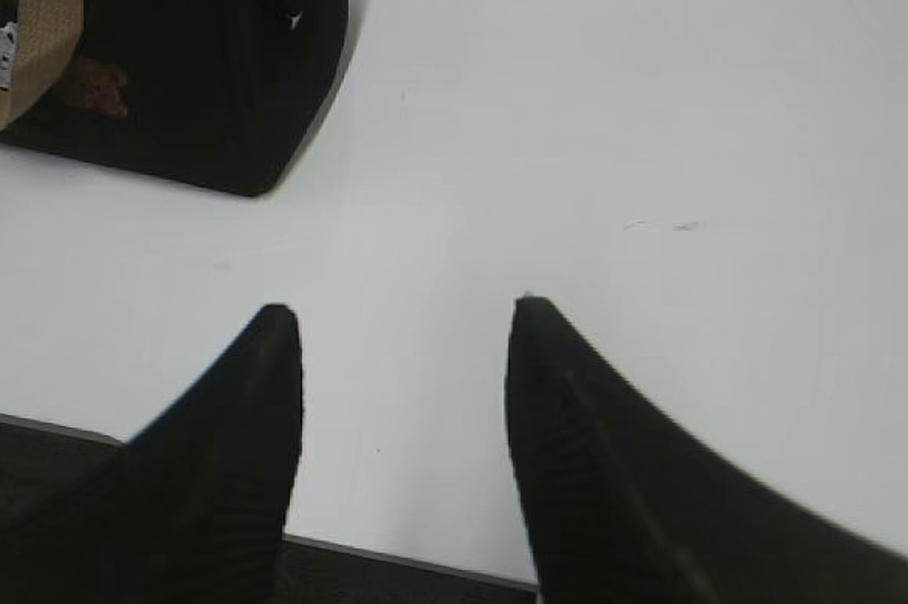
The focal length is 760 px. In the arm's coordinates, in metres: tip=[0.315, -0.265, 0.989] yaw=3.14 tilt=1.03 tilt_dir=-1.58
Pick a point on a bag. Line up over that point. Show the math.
Bag: at (178, 31)
Going straight down, the gripper lands at: (397, 582)
Error right in the picture ≈ -0.093 m
Error up in the picture ≈ 0.202 m
Picture right, in the arm's axes = (cos(yaw), sin(yaw)) = (cos(3.14), sin(3.14)) = (-1.000, 0.002)
Picture up, in the arm's axes = (-sin(yaw), cos(yaw)) = (-0.002, -1.000)
Move = error right × picture right + error up × picture up = -0.093 × (-1.000, 0.002) + 0.202 × (-0.002, -1.000) = (0.093, -0.202) m
Goal = tip + move = (0.315, -0.265) + (0.093, -0.202) = (0.408, -0.467) m
Distance to move = √(0.093² + (-0.202)²) = 0.222 m
Lined up to begin with (within 0.02 m)? 0.222 ≥ 0.02, so no
